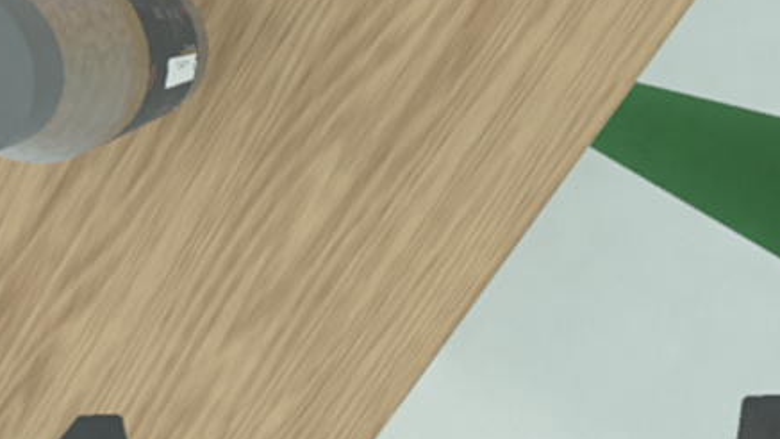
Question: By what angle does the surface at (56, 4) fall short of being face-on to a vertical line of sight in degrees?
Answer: 69

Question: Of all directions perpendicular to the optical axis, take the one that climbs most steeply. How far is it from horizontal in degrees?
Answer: 14

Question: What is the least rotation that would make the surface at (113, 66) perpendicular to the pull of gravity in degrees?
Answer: 69

